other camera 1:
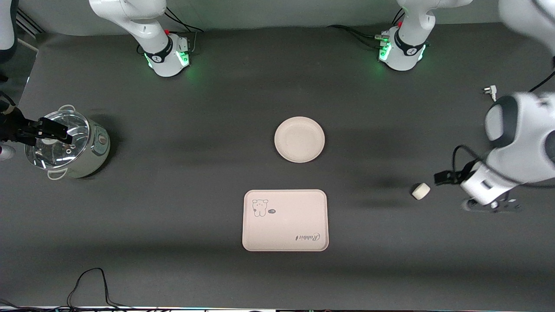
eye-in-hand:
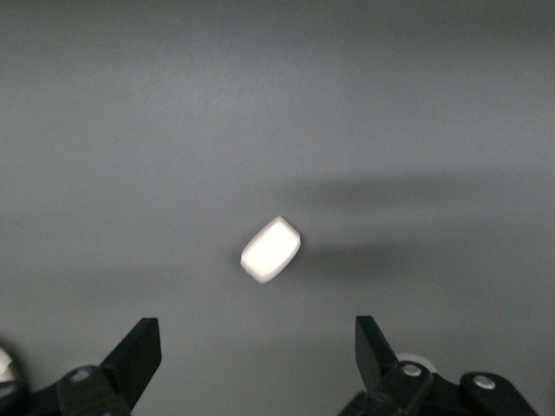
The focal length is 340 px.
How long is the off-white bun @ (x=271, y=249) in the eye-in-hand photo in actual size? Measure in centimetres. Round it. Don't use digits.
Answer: Seven centimetres.
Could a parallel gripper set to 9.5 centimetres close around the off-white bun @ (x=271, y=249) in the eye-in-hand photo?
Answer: Yes.
